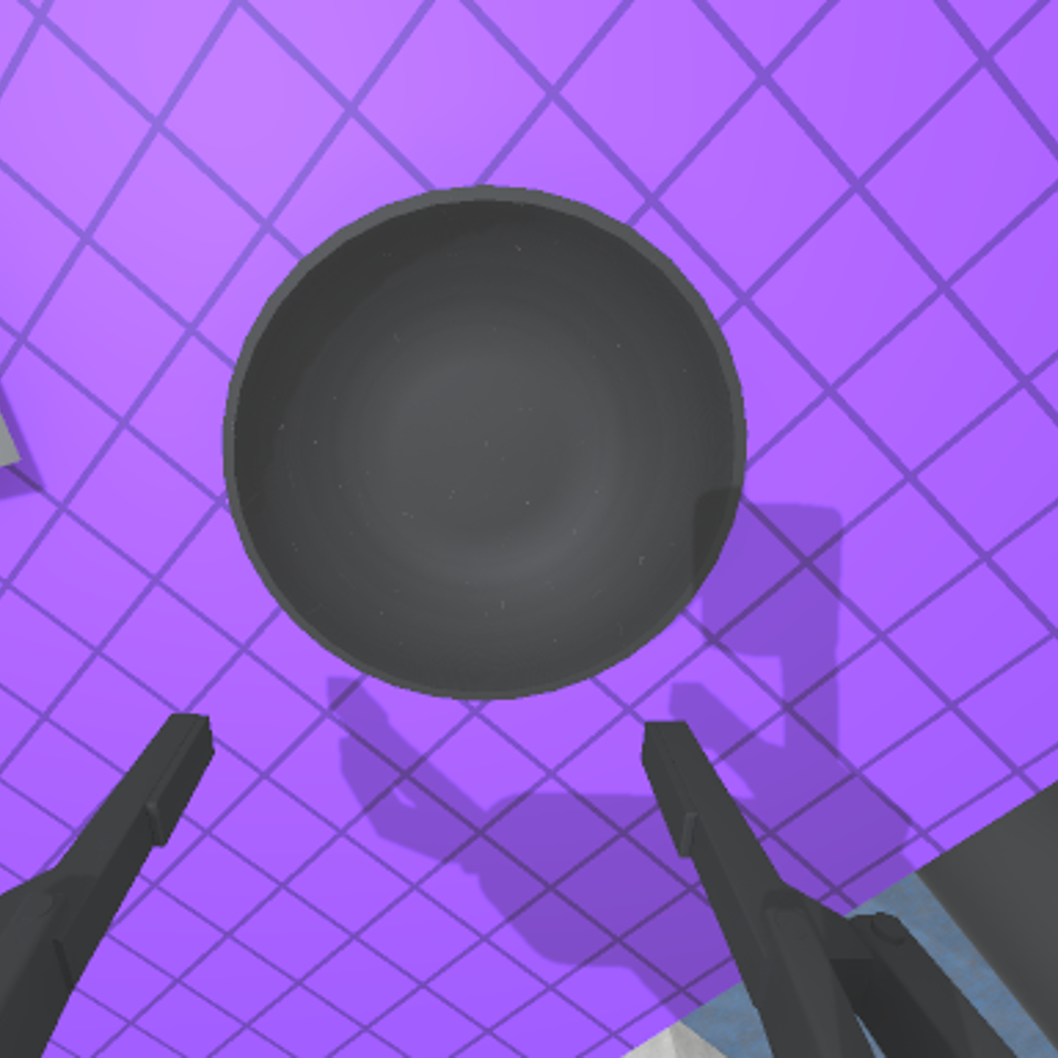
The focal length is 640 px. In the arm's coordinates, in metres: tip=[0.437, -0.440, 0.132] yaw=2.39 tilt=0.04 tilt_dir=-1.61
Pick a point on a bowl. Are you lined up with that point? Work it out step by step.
Bowl: at (483, 442)
Spot straight below the gripper: (434, 665)
Offset right in the image ≈ 0.013 m
Offset up in the image ≈ 0.062 m
Image right, in the arm's axes = (cos(yaw), sin(yaw)) = (cos(2.39), sin(2.39)) = (-0.731, 0.683)
Image up, in the arm's axes = (-sin(yaw), cos(yaw)) = (-0.683, -0.731)
Move = offset right × image right + offset up × image up = 0.013 × (-0.731, 0.683) + 0.062 × (-0.683, -0.731) = (-0.052, -0.036) m
Target = tip + move = (0.437, -0.440) + (-0.052, -0.036) = (0.385, -0.476) m
Length of the move = √((-0.052)² + (-0.036)²) = 0.063 m
Lined up (within 0.02 m)? 0.063 ≥ 0.02, so no
